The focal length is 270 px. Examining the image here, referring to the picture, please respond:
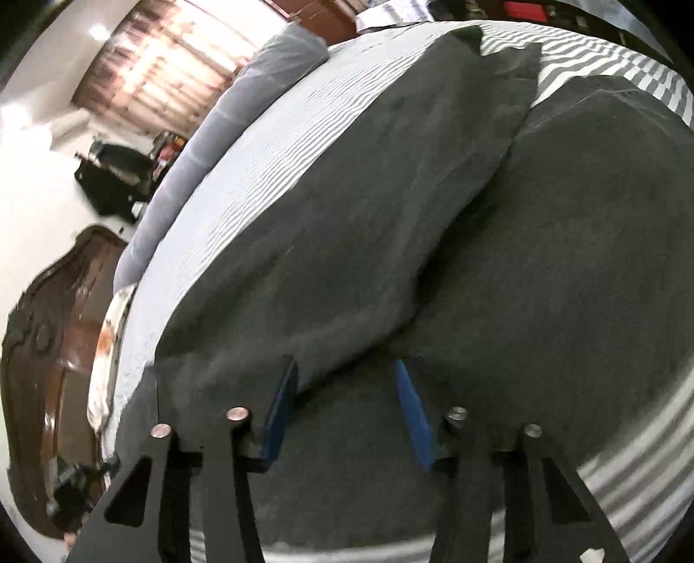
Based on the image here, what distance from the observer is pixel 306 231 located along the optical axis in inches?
7.23

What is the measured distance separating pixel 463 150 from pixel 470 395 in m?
0.135

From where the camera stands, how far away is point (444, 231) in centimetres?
12.7

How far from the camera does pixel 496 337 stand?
0.314 feet

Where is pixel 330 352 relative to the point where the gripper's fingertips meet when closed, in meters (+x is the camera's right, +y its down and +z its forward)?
(-0.009, -0.005, 0.009)

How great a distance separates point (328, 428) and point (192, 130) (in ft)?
11.550

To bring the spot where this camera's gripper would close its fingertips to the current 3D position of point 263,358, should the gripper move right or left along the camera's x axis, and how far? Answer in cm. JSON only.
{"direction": "left", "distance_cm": 5.5}

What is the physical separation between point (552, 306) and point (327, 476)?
12.7 centimetres

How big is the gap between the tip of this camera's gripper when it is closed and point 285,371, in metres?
0.039

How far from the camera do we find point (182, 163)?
0.764m

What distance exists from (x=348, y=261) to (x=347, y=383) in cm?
6.8

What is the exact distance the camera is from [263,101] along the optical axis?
676 millimetres

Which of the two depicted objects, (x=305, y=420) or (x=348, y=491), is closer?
(x=348, y=491)

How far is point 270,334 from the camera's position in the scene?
170 millimetres

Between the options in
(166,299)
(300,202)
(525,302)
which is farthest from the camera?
(166,299)

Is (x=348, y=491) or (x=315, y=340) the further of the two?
(x=315, y=340)

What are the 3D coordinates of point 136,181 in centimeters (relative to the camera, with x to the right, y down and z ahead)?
(-183.2, -98.4, 164.4)

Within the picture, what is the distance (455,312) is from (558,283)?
4.9 cm

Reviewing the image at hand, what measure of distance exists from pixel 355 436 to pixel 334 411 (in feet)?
0.059

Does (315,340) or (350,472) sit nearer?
(350,472)

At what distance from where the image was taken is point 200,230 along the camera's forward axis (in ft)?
1.445

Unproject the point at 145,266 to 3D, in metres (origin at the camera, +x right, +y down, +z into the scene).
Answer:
(-0.905, -0.125, 0.952)

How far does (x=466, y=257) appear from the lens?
116mm

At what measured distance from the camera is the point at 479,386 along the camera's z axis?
9.2 cm

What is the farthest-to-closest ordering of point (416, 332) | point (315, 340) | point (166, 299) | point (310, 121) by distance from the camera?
point (166, 299) → point (310, 121) → point (315, 340) → point (416, 332)

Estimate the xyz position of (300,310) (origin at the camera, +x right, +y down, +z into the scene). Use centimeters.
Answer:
(-2.8, 1.0, 16.3)

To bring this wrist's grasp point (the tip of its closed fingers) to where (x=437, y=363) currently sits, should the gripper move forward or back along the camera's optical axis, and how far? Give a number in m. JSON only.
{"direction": "back", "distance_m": 0.021}
